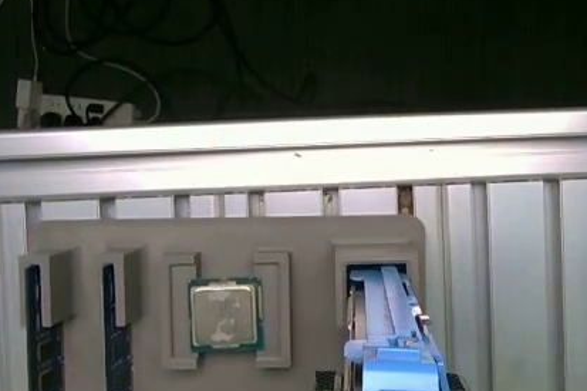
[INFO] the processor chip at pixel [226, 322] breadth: 3.5 centimeters
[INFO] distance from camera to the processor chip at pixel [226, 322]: 28.4 centimeters
